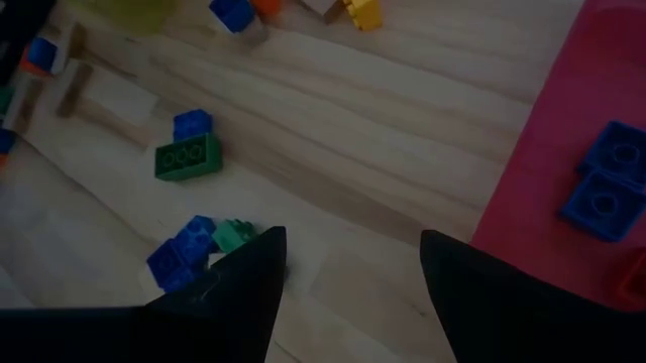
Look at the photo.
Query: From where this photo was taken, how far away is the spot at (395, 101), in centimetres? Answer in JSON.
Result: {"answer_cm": 27.8}
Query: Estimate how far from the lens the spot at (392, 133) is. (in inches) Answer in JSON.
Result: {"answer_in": 10.7}
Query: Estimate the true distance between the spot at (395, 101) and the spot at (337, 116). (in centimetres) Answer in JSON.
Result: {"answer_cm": 5.1}
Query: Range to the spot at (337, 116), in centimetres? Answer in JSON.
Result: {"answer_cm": 29.3}
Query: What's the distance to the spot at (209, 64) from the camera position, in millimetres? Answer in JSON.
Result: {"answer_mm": 361}
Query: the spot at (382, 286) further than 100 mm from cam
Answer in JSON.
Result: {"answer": true}
